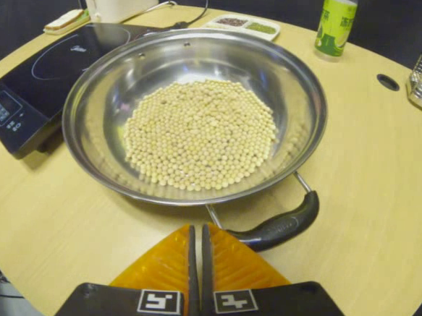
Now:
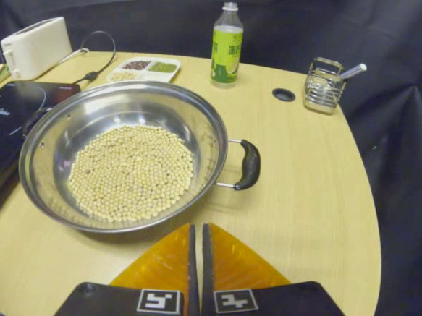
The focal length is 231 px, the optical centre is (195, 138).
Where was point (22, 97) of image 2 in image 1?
[100, 39]
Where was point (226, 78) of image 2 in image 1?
[333, 51]
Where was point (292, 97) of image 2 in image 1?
[396, 87]
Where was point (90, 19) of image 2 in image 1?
out of view
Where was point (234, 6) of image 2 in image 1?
out of view
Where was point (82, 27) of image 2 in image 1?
out of view
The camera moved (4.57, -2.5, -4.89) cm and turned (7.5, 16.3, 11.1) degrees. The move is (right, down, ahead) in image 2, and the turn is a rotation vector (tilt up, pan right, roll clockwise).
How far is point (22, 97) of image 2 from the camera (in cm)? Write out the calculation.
Same point in image 1: (100, 39)
Lens distortion: too large to triangulate
Estimated depth ≈ 37.4 cm
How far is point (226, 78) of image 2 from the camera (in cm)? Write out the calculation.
Same point in image 1: (333, 51)
Lens distortion: too large to triangulate
Estimated depth ≈ 48.6 cm
